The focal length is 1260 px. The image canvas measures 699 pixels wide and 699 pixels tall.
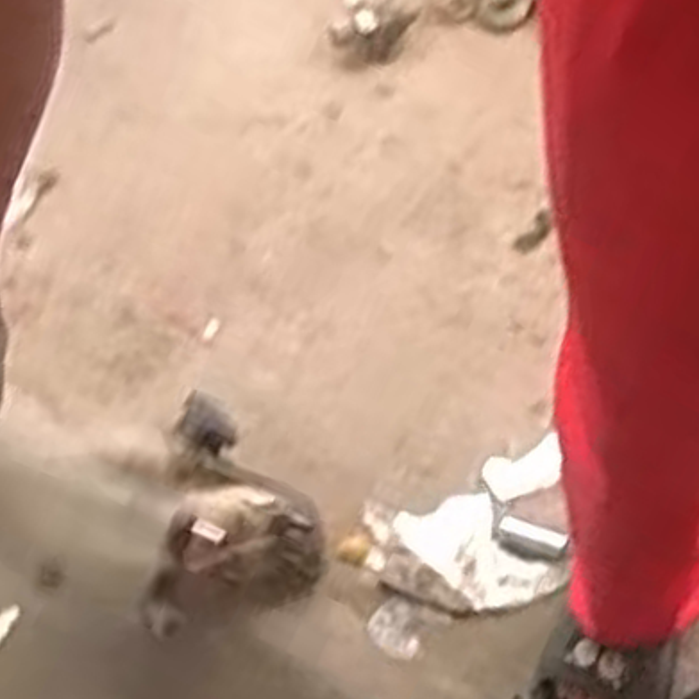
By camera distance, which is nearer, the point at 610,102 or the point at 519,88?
the point at 610,102

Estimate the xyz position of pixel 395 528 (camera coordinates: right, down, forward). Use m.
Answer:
(0.044, 0.171, 1.199)

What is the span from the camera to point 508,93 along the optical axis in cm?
152.2

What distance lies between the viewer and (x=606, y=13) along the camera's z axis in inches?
21.43

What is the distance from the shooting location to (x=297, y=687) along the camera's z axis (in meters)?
1.124

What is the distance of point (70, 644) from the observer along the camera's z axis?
3.794 feet

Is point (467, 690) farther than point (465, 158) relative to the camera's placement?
No

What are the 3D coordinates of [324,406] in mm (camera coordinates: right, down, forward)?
(-26, 60, 1315)

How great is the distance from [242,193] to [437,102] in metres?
0.260

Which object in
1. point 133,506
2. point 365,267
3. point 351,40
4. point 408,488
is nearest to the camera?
point 133,506

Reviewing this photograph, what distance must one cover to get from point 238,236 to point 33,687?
0.583m

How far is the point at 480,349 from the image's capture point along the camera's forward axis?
4.376 feet

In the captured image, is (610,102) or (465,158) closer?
(610,102)

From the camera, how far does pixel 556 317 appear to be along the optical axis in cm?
134.2

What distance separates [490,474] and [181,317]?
1.363 ft

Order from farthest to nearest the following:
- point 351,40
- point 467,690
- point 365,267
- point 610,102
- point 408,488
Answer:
1. point 351,40
2. point 365,267
3. point 408,488
4. point 467,690
5. point 610,102

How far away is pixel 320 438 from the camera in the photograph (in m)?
1.284

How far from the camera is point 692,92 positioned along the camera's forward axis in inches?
21.46

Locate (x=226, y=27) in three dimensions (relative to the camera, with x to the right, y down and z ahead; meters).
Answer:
(-0.156, -0.412, 1.698)

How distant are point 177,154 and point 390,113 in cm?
26.2

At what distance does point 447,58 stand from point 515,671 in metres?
0.813

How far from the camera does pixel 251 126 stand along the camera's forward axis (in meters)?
1.590

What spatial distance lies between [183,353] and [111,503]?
1.722 ft
